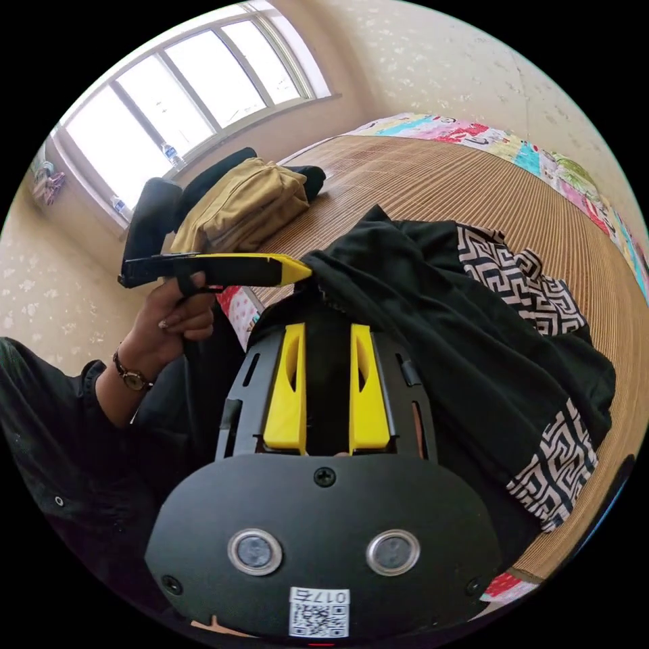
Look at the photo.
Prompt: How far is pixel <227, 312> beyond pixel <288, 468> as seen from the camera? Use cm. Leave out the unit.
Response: 30.0

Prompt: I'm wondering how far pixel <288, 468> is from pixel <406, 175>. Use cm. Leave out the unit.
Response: 55.6

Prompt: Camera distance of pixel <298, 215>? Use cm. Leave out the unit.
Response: 38.6

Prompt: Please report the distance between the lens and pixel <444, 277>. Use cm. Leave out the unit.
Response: 18.2

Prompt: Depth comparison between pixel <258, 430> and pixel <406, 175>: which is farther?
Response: pixel <406, 175>

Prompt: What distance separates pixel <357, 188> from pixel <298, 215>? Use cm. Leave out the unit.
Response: 15.6

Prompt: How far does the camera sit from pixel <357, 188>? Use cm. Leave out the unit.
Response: 36.7

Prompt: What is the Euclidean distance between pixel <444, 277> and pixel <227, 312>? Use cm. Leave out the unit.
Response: 36.5

